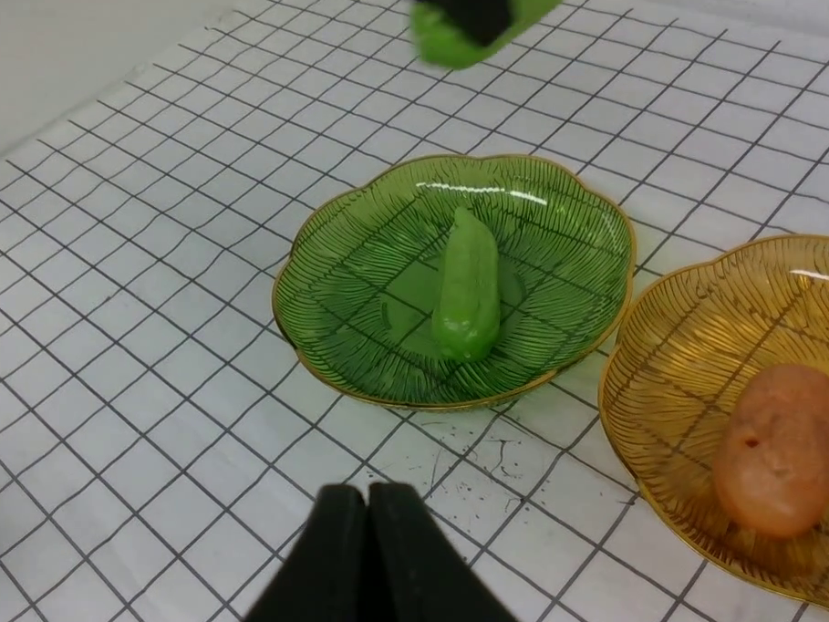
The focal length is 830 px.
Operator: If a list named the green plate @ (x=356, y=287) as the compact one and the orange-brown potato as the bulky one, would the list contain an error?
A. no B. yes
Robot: B.
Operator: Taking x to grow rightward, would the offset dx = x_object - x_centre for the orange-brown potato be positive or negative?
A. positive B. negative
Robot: A.
